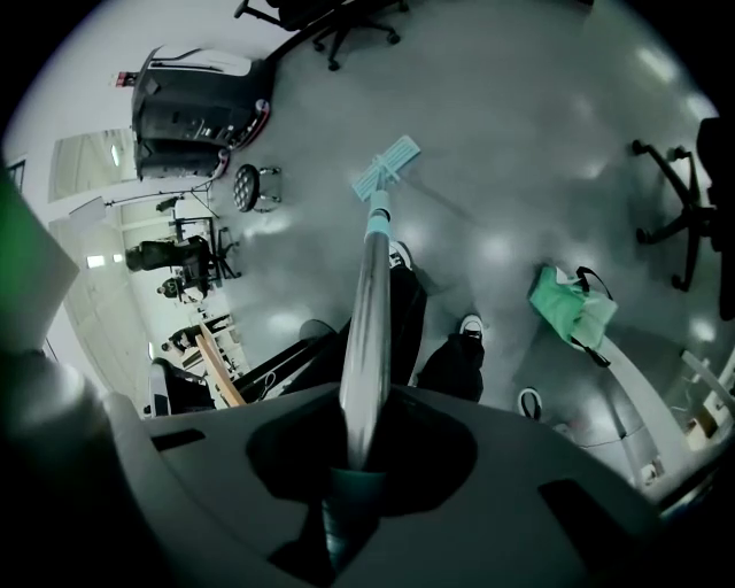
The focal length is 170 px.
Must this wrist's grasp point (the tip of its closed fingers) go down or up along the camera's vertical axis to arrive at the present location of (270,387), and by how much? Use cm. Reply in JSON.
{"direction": "down", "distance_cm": 44.2}

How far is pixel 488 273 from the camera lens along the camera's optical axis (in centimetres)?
63.9

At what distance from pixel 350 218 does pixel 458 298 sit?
26.36 inches

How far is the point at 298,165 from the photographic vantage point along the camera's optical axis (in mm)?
938

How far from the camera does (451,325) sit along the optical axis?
78.2 cm

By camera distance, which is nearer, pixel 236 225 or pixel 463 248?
pixel 463 248

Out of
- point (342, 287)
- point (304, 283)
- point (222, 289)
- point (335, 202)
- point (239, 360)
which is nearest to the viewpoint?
point (335, 202)

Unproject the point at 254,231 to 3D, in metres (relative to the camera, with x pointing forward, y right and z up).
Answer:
(1.382, -1.049, 0.583)

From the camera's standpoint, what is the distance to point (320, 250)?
3.427 ft

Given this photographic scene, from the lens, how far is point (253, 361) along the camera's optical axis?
2.579 meters

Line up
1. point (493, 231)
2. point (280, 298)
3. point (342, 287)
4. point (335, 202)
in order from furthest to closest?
point (280, 298) > point (342, 287) > point (335, 202) > point (493, 231)

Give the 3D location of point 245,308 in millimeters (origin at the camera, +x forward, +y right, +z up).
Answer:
(1999, -1614, -181)

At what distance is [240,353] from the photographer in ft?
9.528

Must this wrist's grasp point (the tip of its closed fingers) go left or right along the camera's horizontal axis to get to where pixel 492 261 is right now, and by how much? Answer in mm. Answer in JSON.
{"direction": "right", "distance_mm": 515}

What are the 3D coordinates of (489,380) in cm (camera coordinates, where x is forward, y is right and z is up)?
(75.1, 64.2, -45.5)

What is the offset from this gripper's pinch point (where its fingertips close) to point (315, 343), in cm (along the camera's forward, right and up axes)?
(101.7, -35.1, -28.2)

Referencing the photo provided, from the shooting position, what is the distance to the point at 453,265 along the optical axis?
2.316 ft

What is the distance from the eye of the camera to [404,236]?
2.527 ft

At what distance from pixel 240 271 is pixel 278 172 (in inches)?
49.89

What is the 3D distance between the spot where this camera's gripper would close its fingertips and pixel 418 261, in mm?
740

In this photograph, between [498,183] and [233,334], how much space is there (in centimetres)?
392.5

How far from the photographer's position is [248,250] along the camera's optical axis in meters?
1.524

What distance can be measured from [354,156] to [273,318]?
1.572 m

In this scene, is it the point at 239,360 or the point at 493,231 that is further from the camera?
the point at 239,360

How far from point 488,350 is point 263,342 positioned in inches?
92.42

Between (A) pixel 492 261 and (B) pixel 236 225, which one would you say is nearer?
(A) pixel 492 261

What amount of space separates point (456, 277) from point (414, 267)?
0.198 m
